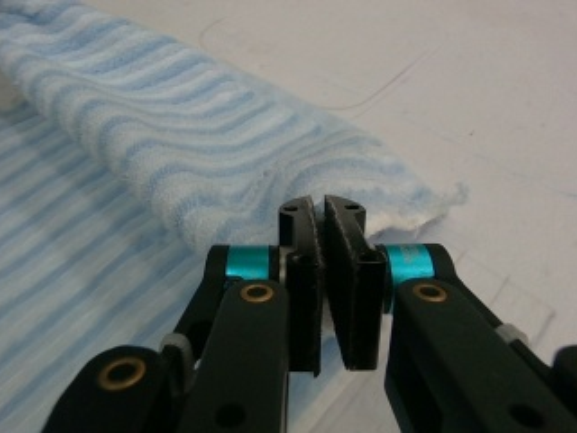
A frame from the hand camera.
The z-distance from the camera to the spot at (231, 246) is 8.8 centimeters.
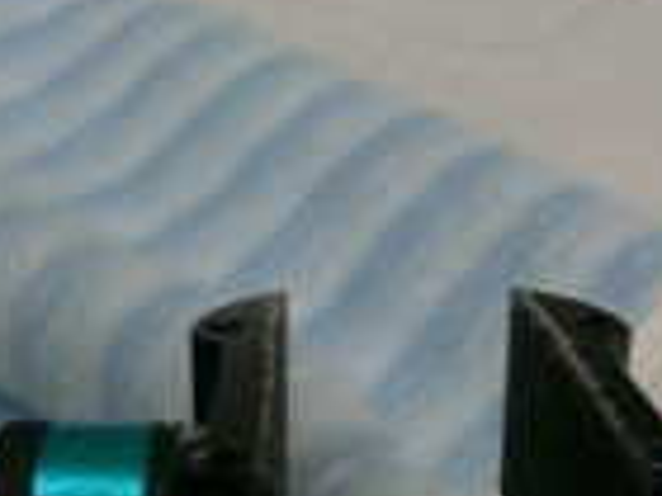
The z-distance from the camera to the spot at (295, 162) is 22.3 centimeters.
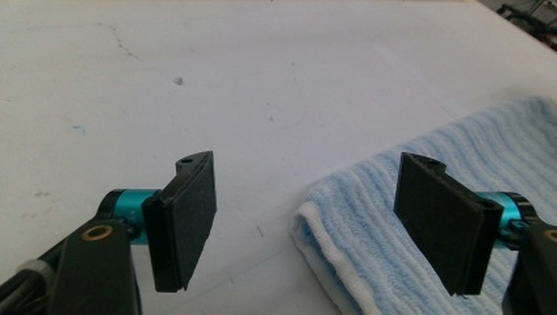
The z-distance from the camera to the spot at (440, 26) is 34.7 centimeters.
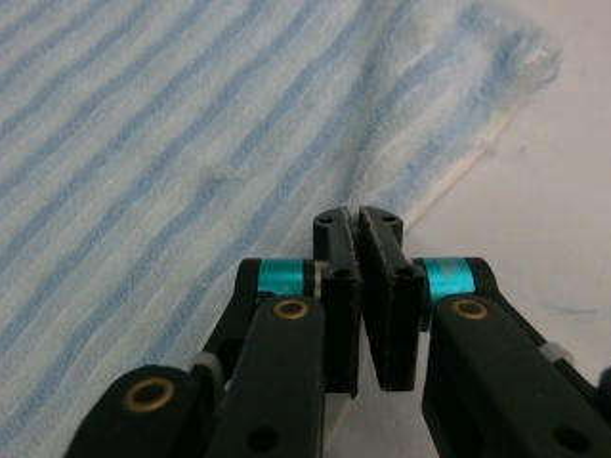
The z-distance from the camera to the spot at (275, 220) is 12.1 centimeters.
